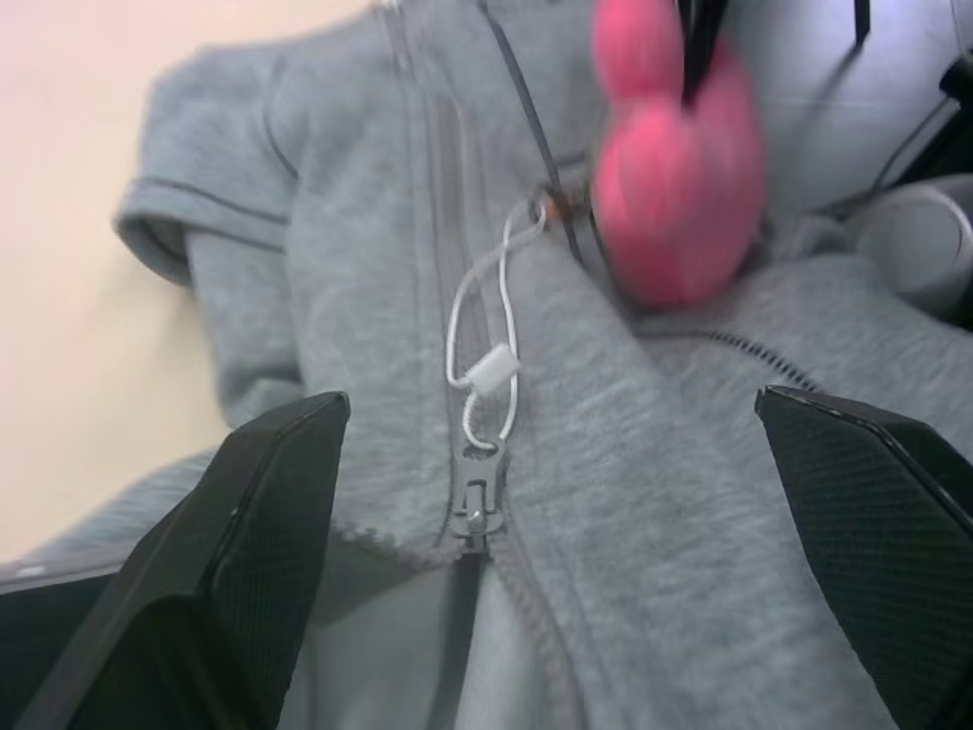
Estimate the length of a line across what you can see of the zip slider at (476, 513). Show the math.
Real size: about 1.9 cm
Opposite edges: (474, 551), (481, 457)
Size in the image = sqrt((481 - 474)^2 + (551 - 457)^2) = 94 px
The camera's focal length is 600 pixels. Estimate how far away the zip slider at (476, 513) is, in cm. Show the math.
Depth = focal length * real size / size in the image = 600 * 1.9 / 94 = 12.1 cm
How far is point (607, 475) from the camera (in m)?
0.119
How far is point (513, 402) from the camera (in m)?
0.131
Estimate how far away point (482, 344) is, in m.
0.147
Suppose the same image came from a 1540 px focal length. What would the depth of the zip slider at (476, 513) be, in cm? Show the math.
Depth = focal length * real size / size in the image = 1540 * 1.9 / 94 = 31.1 cm
